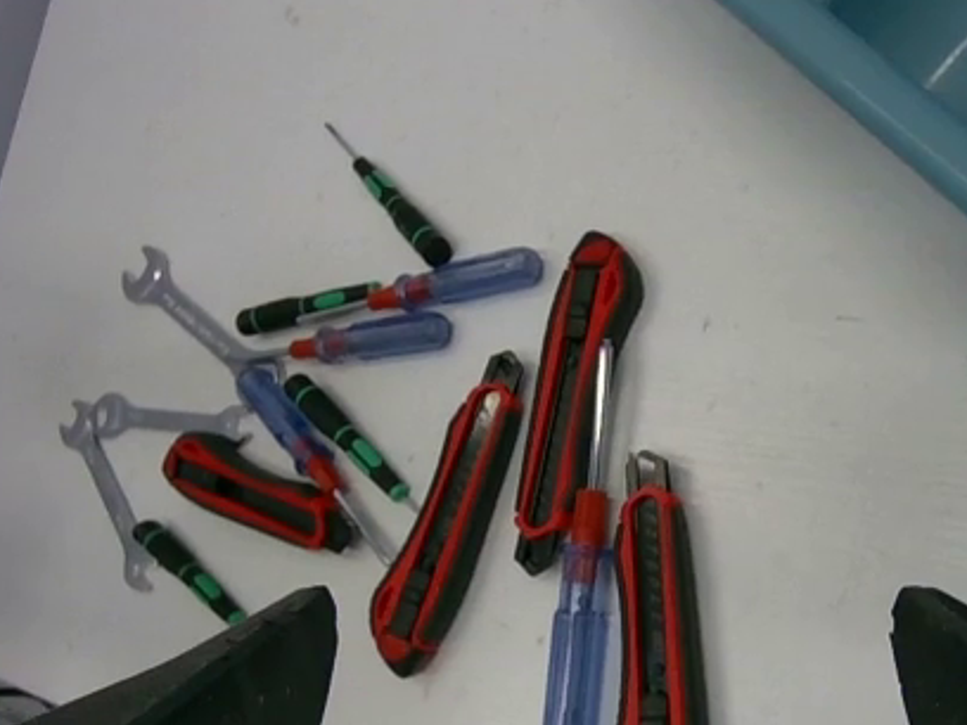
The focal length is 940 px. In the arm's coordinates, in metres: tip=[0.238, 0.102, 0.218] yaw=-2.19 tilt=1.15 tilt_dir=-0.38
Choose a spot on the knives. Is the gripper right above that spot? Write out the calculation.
Knives: at (662, 645)
Spot straight below the gripper: (905, 662)
Error right in the picture ≈ -0.092 m
Error up in the picture ≈ 0.009 m
Picture right, in the arm's axes = (cos(yaw), sin(yaw)) = (cos(-2.19), sin(-2.19)) = (-0.580, -0.814)
Picture up, in the arm's axes = (-sin(yaw), cos(yaw)) = (0.814, -0.580)
Move = error right * picture right + error up * picture up = -0.092 * (-0.580, -0.814) + 0.009 * (0.814, -0.580) = (0.061, 0.070) m
Goal = tip + move = (0.238, 0.102) + (0.061, 0.070) = (0.299, 0.172) m
Length of the move = sqrt(0.061^2 + 0.070^2) = 0.093 m
Lined up (within 0.02 m)? 0.093 >= 0.02, so no
